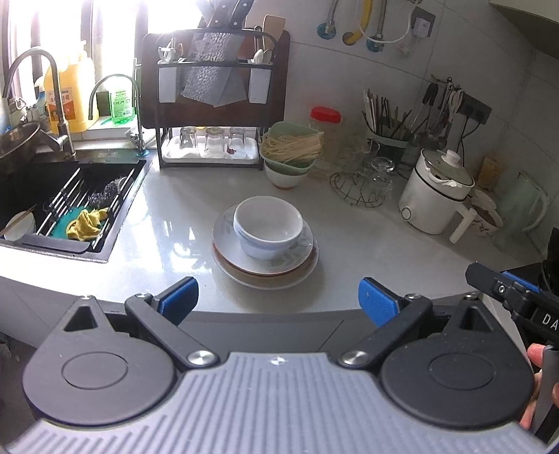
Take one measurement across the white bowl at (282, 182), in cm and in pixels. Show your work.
Real size ≈ 8.8 cm
Opposite edges: (266, 173), (300, 182)
Apparent size = sqrt((300 - 266)^2 + (182 - 173)^2) = 35 px
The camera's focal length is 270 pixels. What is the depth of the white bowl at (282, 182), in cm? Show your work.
Distance = focal length * real size / apparent size = 270 * 8.8 / 35 = 67.9 cm
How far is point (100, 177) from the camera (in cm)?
67.9
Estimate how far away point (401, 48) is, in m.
0.650
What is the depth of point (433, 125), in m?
0.764
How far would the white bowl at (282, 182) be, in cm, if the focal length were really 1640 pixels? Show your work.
Distance = focal length * real size / apparent size = 1640 * 8.8 / 35 = 412.3 cm
